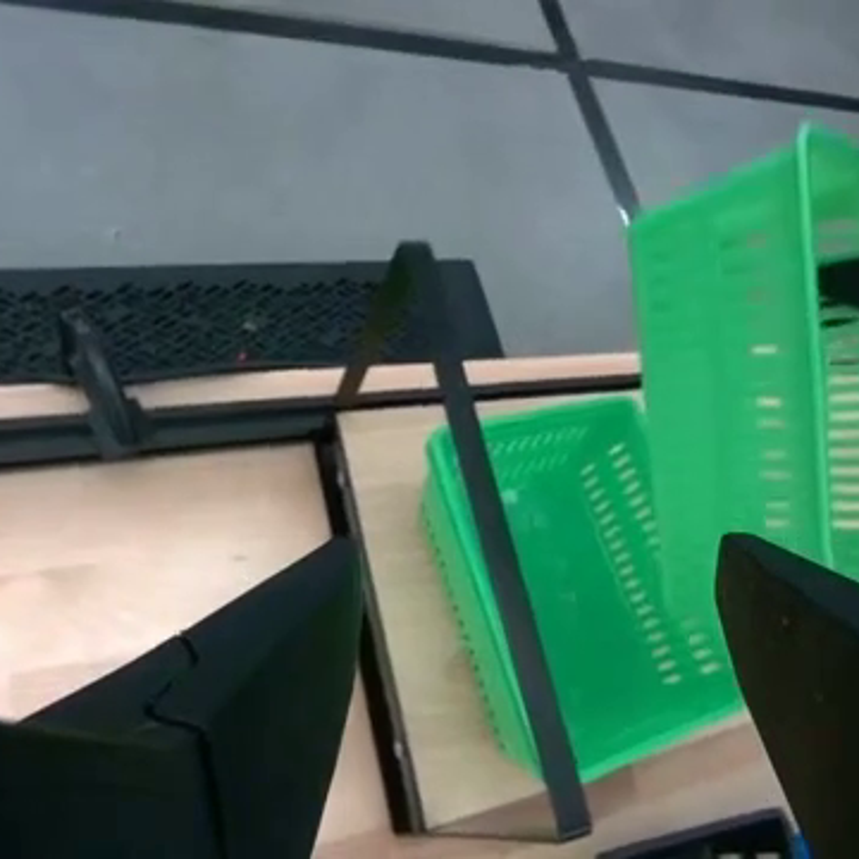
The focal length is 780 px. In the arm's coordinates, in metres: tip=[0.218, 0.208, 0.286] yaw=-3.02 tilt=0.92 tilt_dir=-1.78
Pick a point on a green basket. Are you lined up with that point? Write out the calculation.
Green basket: pixel (764, 454)
Spot straight below the gripper: (234, 773)
Gap right in the image ≈ 0.124 m
Gap up in the image ≈ 0.080 m
Image right, in the arm's axes = (cos(yaw), sin(yaw)) = (cos(-3.02), sin(-3.02)) = (-0.993, -0.121)
Image up, in the arm's axes = (-sin(yaw), cos(yaw)) = (0.121, -0.993)
Move = gap right * image right + gap up * image up = 0.124 * (-0.993, -0.121) + 0.080 * (0.121, -0.993) = (-0.113, -0.094) m
New position = tip + move = (0.218, 0.208) + (-0.113, -0.094) = (0.105, 0.114) m
Length of the move = sqrt((-0.113)^2 + (-0.094)^2) = 0.147 m
Lined up (within 0.02 m)? 0.147 >= 0.02, so no
